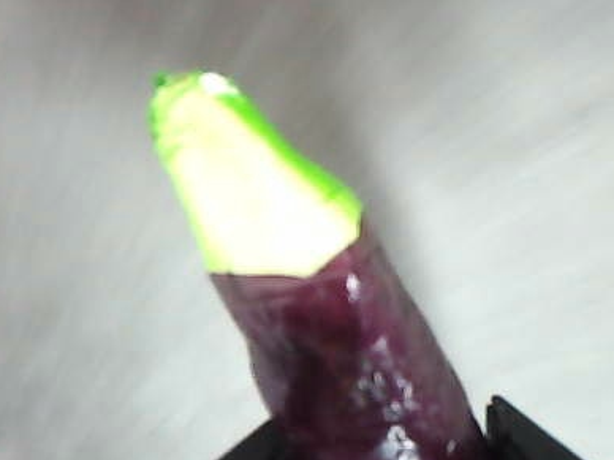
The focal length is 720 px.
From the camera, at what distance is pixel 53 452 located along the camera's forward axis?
0.776 feet

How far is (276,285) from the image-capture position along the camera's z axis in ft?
0.302

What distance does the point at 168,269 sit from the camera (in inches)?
8.82

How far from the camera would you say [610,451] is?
24.1cm

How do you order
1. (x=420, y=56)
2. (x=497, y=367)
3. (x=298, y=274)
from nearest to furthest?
(x=298, y=274) < (x=420, y=56) < (x=497, y=367)

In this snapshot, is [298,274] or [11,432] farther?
[11,432]

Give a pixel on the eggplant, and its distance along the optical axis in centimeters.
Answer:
(364, 418), 9.6 centimeters

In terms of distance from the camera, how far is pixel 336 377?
0.095m

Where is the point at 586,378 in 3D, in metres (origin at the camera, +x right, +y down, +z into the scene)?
(0.095, 0.051, 0.234)

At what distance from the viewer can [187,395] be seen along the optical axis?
0.764 feet

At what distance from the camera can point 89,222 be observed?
0.726ft

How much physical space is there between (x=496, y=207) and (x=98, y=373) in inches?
5.26

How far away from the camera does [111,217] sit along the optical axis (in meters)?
0.221

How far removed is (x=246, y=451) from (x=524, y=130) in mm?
144

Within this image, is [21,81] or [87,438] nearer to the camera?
[21,81]

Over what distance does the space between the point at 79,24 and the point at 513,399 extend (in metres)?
0.174

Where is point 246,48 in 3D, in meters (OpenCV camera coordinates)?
(-0.017, -0.051, 0.210)

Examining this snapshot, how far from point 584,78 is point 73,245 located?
0.520 feet
